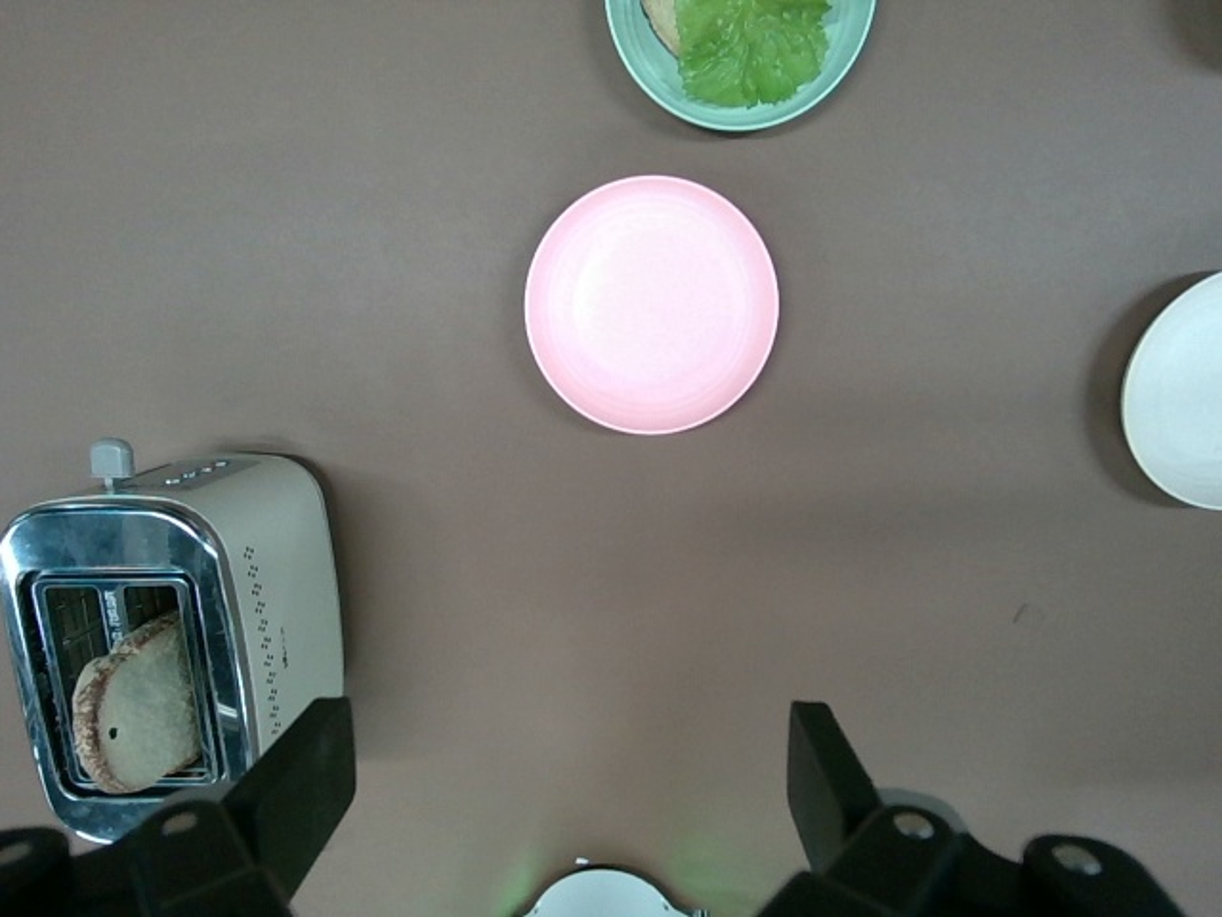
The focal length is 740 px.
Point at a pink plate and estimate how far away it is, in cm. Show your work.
Location: (652, 285)
Edge pixels: (652, 176), (652, 432)
Span in pixels = 432 - 176 = 256 px
Real span ≈ 19.8 cm
Distance from the camera = focal length × real span / span in pixels = 740 × 19.8 / 256 = 57.2 cm
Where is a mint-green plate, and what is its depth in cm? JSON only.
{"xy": [646, 58], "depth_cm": 54.8}
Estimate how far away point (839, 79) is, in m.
0.545
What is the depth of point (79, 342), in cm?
60.7
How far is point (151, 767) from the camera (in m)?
0.485
